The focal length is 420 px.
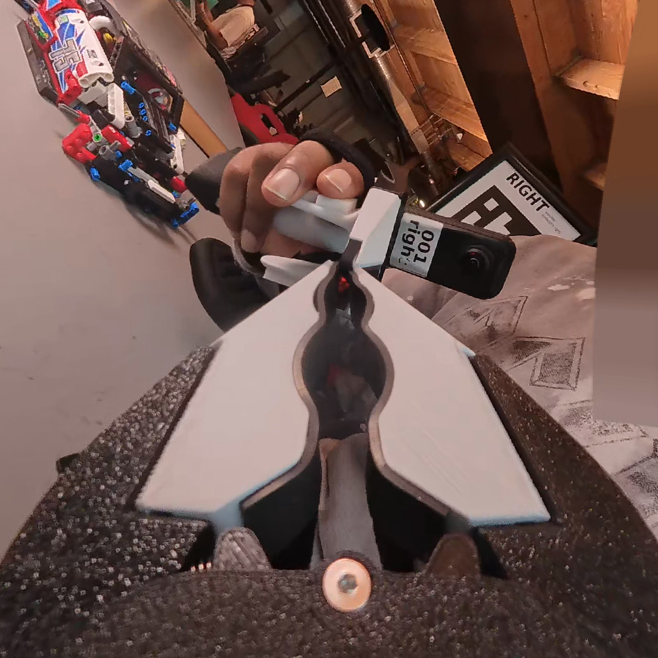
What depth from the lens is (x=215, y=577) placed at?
5.4 centimetres

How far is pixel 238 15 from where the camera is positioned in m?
3.442

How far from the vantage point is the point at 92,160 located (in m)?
0.309

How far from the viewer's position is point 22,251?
0.691 ft

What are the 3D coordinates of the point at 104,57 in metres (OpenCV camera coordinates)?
(-0.177, -0.218, 0.338)

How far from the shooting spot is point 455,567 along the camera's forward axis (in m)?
0.057

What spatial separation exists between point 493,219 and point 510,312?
489 mm

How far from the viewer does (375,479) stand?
0.240 ft

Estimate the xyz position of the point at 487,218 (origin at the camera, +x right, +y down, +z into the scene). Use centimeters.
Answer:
(29.6, -20.5, 75.2)

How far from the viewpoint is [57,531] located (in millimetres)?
64

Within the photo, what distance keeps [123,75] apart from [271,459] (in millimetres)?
393

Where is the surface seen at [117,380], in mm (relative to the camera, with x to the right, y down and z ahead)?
(-102, 24, 213)

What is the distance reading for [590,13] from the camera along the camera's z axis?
10.981 ft

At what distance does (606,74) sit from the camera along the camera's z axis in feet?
11.319
